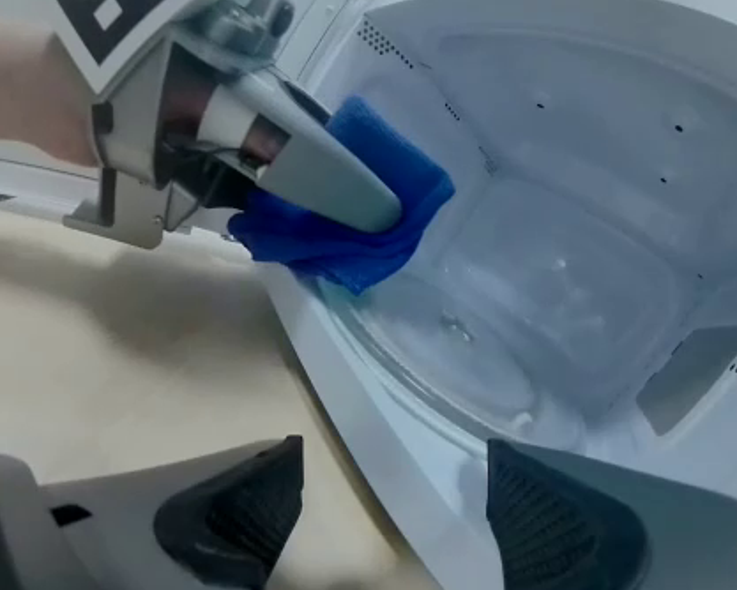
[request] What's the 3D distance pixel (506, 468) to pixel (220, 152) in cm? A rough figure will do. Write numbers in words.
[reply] Sixteen centimetres
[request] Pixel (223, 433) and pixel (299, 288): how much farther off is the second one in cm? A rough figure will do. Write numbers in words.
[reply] Three centimetres
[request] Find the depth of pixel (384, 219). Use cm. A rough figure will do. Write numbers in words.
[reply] Fourteen centimetres
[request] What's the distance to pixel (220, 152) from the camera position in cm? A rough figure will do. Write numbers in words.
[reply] Ten centimetres
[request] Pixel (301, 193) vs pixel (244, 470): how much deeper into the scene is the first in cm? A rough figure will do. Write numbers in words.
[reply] Five centimetres
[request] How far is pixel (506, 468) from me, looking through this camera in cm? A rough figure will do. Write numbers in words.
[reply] Six centimetres
